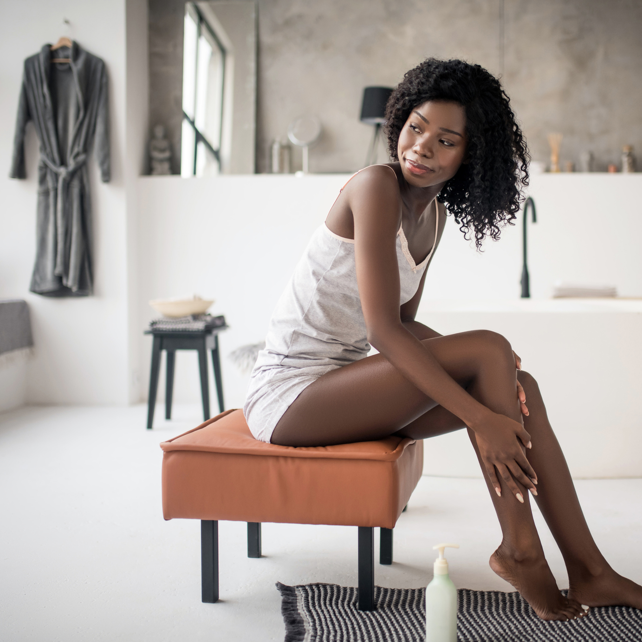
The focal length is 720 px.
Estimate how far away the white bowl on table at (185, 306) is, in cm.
338.3
